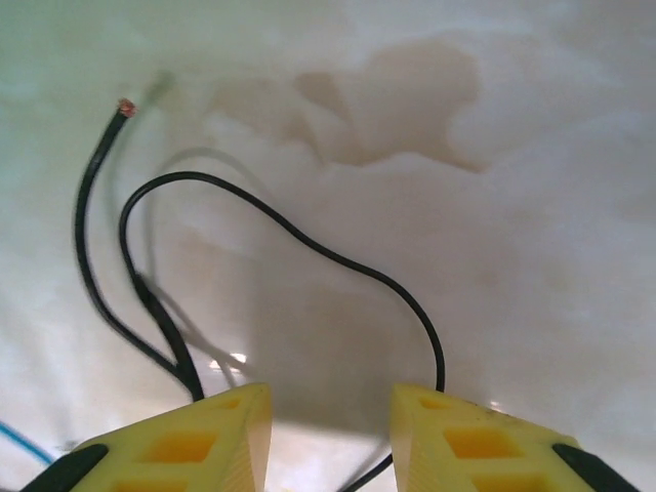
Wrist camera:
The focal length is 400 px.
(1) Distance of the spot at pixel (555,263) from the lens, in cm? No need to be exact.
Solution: 9 centimeters
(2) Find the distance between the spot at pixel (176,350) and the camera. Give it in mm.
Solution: 105 millimeters
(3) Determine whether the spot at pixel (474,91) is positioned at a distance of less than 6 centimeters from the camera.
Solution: no
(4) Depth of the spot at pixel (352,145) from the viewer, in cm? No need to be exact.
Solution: 9 centimeters
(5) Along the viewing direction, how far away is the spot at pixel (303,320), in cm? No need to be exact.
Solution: 10 centimeters
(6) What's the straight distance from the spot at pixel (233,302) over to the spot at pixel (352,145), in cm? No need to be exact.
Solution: 5 centimeters
